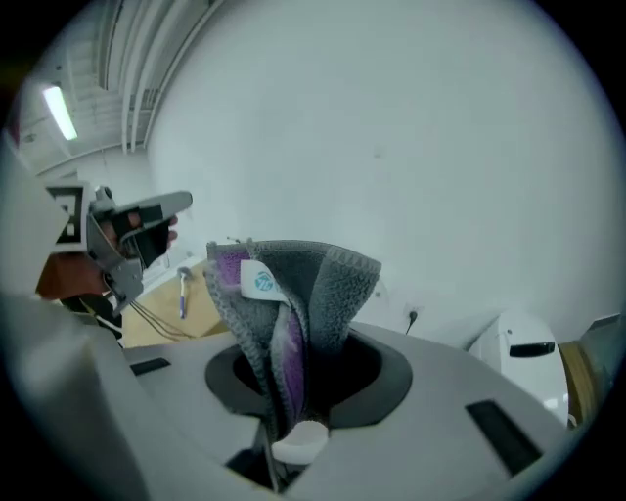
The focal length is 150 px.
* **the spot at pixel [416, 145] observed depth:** 336 mm
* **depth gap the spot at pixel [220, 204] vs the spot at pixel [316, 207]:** 297 mm
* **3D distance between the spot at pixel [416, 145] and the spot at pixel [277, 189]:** 552 mm
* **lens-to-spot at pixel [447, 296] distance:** 450 mm
